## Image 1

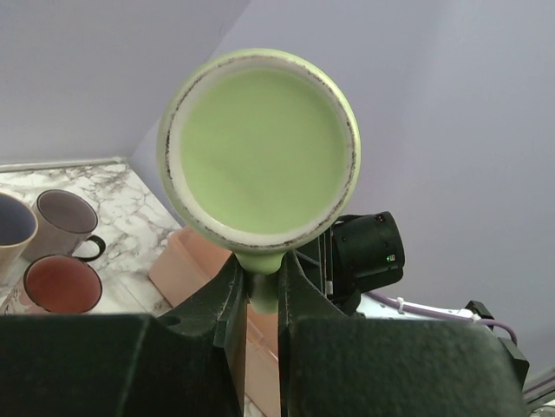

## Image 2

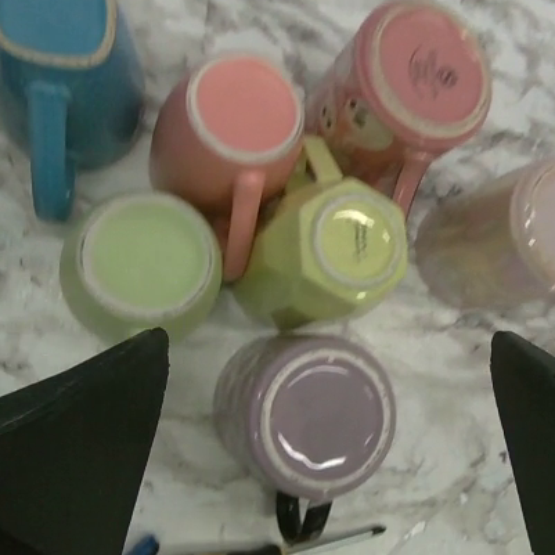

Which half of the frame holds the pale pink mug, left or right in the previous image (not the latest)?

Left.

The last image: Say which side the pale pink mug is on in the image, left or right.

Right.

